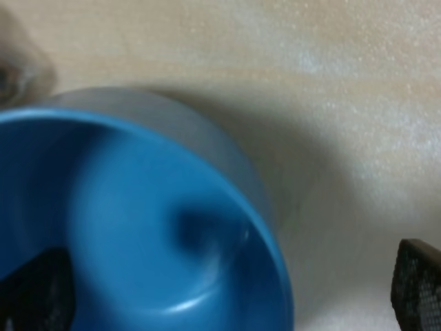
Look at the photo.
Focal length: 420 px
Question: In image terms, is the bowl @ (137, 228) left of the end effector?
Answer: yep

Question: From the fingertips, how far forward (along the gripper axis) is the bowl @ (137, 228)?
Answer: 48 millimeters

